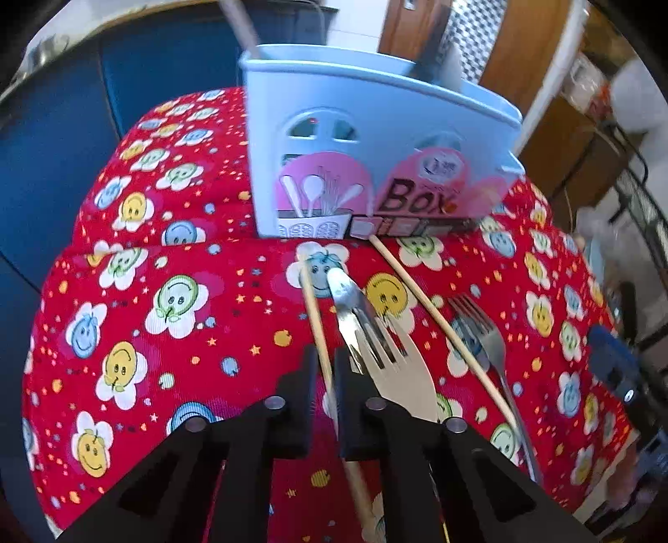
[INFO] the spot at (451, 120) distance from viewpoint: 0.094 metres
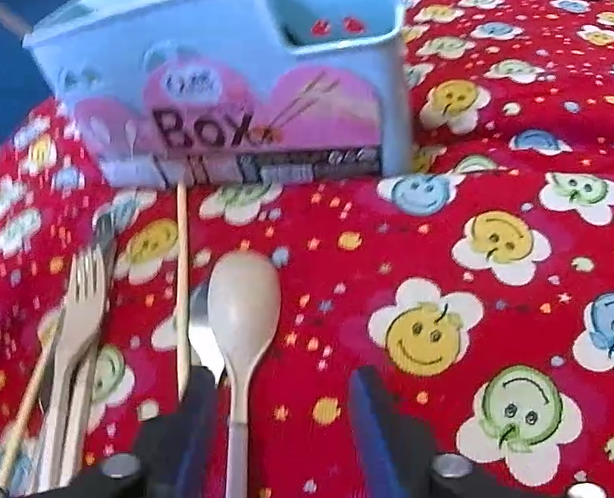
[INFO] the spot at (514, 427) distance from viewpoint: 0.123 metres
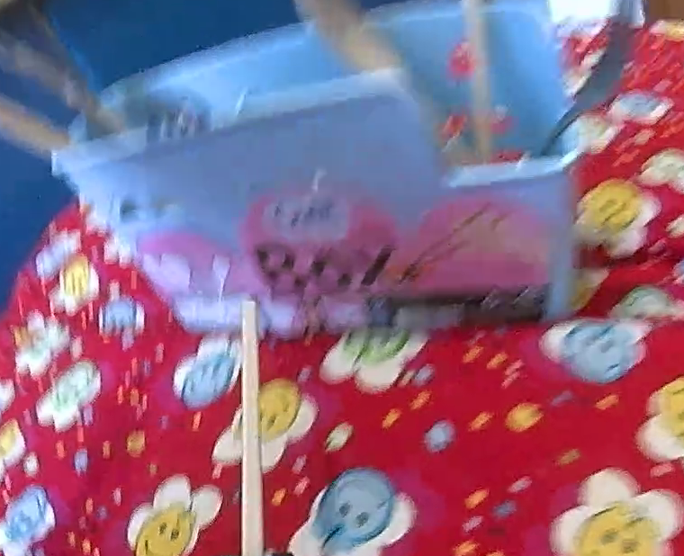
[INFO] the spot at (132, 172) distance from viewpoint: 0.192 metres
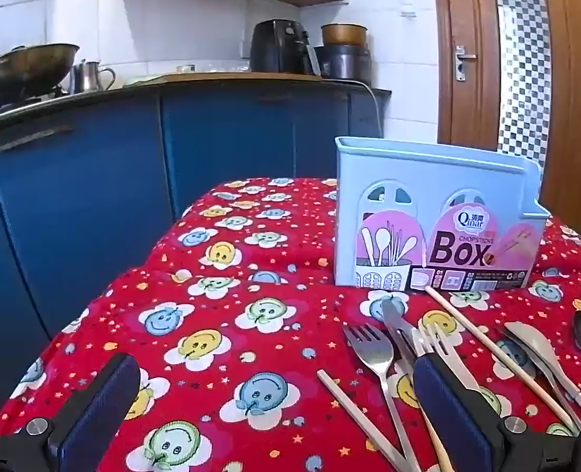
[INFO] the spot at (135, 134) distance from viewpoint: 0.608 metres
